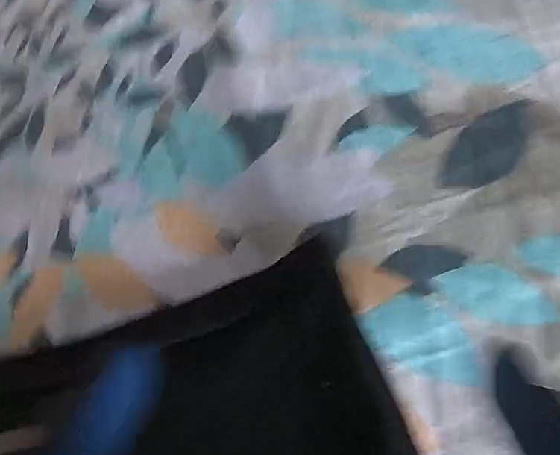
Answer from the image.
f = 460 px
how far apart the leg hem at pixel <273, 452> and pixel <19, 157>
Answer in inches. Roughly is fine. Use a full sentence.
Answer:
The leg hem at pixel <273, 452> and pixel <19, 157> are 6 inches apart.
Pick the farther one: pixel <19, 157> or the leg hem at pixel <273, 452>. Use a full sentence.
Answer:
Given pixel <19, 157> and the leg hem at pixel <273, 452>, the farther one from the lens is pixel <19, 157>.
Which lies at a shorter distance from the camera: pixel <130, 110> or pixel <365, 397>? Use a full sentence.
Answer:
Between pixel <365, 397> and pixel <130, 110>, the nearer to the camera turns out to be pixel <365, 397>.
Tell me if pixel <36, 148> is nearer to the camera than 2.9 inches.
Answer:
No
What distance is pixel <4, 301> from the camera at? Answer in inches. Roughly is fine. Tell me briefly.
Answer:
The depth of pixel <4, 301> is 6 inches.
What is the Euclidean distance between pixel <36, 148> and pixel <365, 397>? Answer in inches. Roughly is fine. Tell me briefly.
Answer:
Between pixel <36, 148> and pixel <365, 397>, the distance is 7 inches.
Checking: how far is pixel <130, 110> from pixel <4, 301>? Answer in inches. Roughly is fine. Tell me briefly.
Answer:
distance from pixel <130, 110> to pixel <4, 301> is roughly 4 inches
